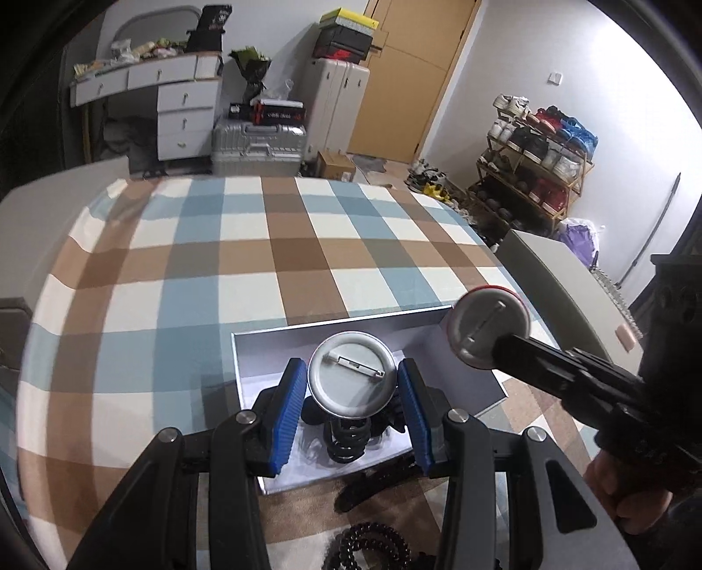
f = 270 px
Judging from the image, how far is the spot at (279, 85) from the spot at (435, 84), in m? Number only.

1.37

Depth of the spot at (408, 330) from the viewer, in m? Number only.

0.23

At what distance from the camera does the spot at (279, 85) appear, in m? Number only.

1.17

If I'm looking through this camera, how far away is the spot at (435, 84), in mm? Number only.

1681

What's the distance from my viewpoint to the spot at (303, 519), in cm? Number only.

14

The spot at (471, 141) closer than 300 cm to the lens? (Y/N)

Y

